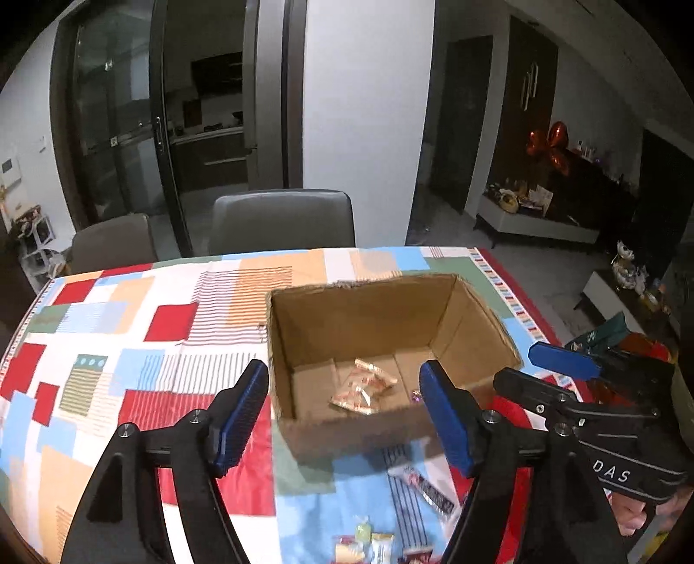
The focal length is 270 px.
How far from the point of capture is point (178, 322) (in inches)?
16.74

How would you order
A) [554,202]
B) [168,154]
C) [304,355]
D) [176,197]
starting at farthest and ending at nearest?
[554,202], [176,197], [168,154], [304,355]

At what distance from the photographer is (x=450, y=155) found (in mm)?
2702

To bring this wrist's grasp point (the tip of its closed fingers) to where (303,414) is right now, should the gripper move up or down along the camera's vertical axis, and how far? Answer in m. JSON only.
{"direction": "down", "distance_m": 0.116}

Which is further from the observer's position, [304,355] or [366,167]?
[366,167]

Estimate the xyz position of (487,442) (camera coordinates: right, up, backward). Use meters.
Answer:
(0.045, -0.046, -0.065)

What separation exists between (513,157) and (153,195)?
2.92 meters

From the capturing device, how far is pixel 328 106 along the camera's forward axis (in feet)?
3.27

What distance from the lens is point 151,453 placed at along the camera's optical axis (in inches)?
2.28

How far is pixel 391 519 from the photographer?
221mm

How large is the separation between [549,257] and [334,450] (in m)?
2.98

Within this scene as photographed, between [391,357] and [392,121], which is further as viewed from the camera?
[392,121]

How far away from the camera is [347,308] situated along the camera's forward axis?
309 mm

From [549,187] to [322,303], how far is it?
3020 mm

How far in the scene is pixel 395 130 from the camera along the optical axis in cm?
110.9

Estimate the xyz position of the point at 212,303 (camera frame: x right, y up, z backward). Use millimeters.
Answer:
(-251, -17, -468)

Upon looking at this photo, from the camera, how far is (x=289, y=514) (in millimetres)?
222

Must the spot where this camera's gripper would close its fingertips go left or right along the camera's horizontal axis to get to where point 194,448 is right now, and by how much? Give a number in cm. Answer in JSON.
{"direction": "left", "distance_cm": 4.4}

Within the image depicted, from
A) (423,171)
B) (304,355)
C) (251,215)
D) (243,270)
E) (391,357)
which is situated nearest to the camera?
(304,355)

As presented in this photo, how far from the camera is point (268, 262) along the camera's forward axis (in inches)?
22.48

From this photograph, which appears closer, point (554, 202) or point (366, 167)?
point (366, 167)

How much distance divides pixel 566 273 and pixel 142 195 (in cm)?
358.0

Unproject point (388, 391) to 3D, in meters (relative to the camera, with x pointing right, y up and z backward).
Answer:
(0.061, -0.131, -0.344)

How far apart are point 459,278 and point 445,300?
0.131 feet

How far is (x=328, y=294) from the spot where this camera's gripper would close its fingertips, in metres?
0.16

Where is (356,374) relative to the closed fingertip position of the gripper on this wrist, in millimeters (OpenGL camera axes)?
(18, -72, -217)

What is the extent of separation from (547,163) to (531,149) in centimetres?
31.8
